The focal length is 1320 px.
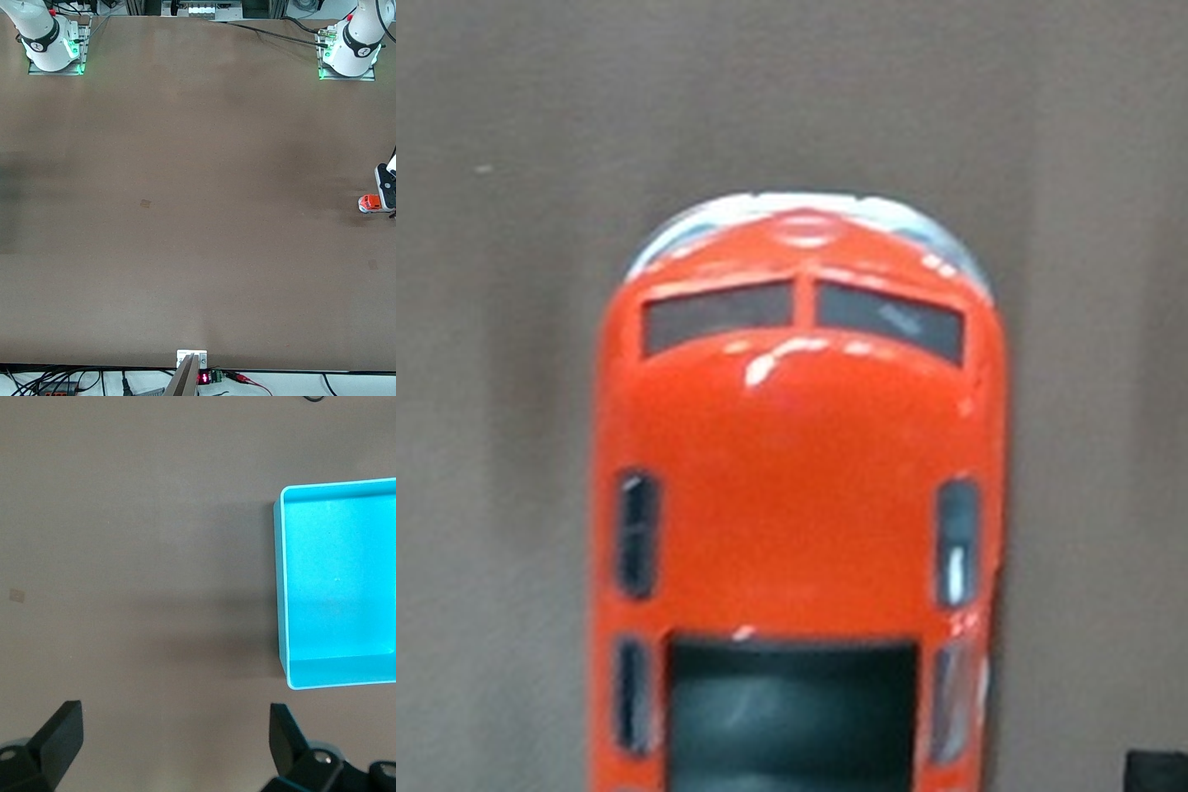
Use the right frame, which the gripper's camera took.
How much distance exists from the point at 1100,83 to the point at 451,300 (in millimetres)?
96

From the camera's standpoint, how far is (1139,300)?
0.614ft

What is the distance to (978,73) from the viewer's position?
18.0 cm

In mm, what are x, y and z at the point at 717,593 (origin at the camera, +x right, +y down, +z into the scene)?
(-8, 21, 143)

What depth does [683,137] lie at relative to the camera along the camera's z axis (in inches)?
7.18

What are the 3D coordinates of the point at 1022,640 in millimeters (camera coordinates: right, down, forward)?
(34, 36, 198)

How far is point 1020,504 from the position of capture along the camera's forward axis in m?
0.194

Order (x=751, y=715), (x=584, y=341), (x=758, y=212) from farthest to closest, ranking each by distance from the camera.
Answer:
(x=584, y=341) → (x=758, y=212) → (x=751, y=715)

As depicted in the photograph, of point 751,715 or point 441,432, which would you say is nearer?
point 751,715

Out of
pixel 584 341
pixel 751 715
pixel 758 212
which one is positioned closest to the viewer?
pixel 751 715

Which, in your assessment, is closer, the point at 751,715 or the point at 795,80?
the point at 751,715

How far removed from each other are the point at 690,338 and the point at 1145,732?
0.340 feet

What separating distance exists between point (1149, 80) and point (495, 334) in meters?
0.099

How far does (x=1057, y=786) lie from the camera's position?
0.668ft

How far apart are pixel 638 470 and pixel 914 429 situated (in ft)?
0.098

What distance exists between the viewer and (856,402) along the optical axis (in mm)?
139

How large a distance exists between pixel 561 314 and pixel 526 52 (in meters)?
0.037

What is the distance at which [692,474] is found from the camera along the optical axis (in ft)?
0.464

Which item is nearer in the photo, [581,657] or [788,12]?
[788,12]

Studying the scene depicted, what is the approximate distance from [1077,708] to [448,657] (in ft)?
0.308

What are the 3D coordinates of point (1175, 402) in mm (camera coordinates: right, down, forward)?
(56, 1, 190)

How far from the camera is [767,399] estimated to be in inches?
5.49

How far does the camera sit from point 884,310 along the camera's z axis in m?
0.144
